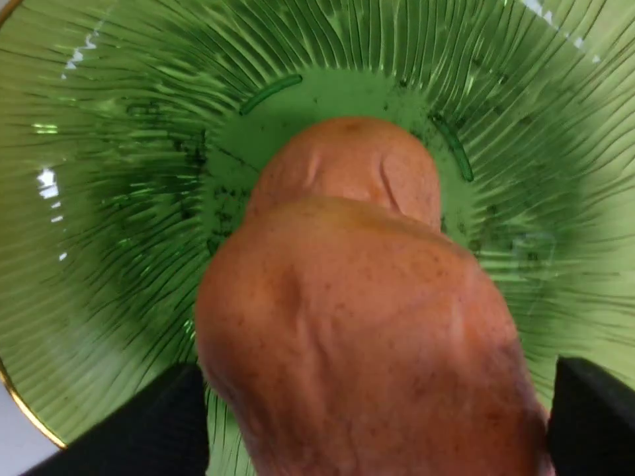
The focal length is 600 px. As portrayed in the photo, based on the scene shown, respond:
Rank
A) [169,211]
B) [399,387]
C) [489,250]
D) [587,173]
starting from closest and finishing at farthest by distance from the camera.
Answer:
1. [399,387]
2. [587,173]
3. [489,250]
4. [169,211]

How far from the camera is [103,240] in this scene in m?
0.23

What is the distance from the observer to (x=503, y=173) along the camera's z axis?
0.682ft

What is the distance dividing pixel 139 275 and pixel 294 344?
14.5 cm

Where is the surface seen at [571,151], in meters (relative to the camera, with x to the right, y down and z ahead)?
(0.084, -0.029, 0.193)

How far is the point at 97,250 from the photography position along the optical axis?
0.23 meters

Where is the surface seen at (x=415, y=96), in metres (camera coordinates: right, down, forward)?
(0.035, -0.050, 0.212)

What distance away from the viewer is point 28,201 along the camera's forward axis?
218mm

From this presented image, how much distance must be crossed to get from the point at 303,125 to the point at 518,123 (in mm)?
77

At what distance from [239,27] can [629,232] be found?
0.480ft

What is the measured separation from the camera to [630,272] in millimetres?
186

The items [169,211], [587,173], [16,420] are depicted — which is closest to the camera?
[587,173]

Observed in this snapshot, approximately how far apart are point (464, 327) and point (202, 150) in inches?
5.96

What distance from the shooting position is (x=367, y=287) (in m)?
0.11

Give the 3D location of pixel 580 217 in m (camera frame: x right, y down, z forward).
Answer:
(0.088, -0.007, 0.197)

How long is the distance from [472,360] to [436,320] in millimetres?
10

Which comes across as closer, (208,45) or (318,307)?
(318,307)

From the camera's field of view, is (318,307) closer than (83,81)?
Yes

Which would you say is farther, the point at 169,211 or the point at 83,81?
the point at 169,211

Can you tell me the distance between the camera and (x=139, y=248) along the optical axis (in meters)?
0.24

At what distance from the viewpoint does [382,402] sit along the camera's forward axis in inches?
4.20

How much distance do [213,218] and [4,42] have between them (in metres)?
0.09

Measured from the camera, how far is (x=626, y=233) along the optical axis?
0.19 meters
